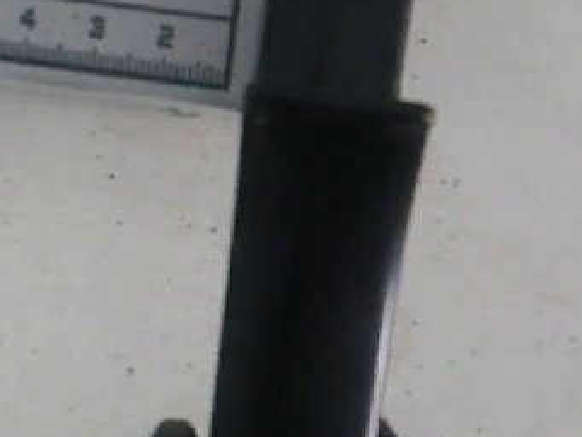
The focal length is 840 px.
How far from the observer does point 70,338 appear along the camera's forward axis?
0.544 feet

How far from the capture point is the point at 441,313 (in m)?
0.164

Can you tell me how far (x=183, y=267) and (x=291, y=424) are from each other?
0.268 feet

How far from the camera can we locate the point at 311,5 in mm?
86

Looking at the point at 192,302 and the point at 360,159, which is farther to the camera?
the point at 192,302

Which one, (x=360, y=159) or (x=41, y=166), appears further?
(x=41, y=166)

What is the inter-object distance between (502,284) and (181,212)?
2.51 inches

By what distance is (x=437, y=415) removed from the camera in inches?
6.51

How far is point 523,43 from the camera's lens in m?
0.161

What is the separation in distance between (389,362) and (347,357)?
81mm

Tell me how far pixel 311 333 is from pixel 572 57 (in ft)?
0.327

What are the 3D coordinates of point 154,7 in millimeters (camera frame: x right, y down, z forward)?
(-20, -31, 125)

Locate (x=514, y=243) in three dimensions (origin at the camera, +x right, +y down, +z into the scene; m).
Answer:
(0.043, 0.005, 0.163)

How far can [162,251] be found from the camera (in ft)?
0.540

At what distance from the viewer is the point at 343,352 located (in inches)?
3.39

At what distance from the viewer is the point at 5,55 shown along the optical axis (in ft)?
0.414

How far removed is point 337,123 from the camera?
0.279 feet

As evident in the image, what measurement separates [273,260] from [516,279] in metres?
0.090

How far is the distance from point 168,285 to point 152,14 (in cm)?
5.9

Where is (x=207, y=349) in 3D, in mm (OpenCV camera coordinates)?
(-17, 26, 166)
